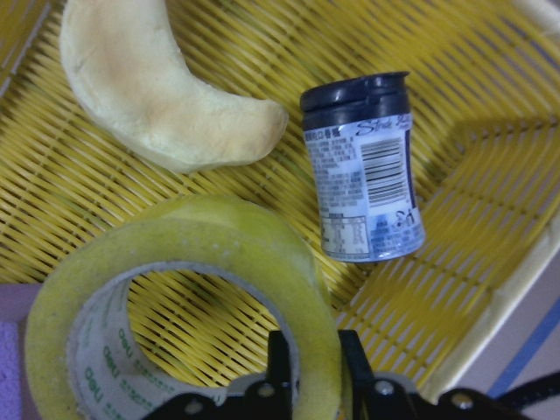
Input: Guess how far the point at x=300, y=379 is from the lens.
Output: About 5in
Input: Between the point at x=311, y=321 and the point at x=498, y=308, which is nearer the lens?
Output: The point at x=311, y=321
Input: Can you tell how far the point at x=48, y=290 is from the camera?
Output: About 5in
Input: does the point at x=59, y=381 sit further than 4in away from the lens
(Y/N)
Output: Y
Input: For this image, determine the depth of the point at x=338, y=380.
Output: About 5in
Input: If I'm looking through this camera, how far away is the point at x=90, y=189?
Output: About 9in
